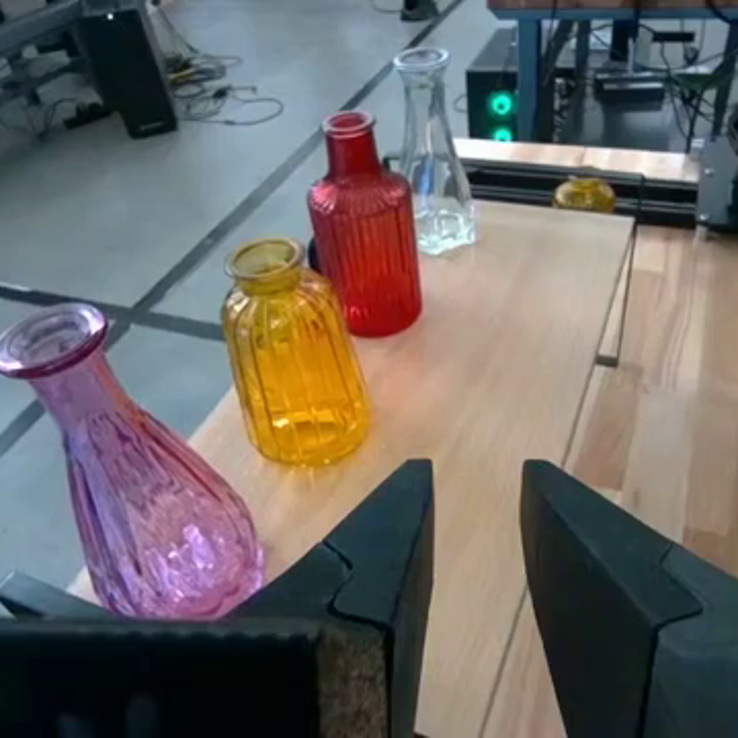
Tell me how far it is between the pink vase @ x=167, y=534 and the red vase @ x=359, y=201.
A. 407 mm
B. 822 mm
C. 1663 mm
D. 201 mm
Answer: D
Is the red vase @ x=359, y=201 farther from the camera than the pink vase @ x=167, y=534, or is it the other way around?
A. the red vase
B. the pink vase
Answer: A
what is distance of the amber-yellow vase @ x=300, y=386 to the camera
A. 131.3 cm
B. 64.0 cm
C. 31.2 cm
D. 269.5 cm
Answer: C
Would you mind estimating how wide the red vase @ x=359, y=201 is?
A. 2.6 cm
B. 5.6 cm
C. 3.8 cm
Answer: B
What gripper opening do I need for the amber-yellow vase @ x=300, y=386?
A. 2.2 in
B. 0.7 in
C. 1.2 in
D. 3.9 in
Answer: A
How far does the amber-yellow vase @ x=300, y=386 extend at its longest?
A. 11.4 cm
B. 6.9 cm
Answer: A
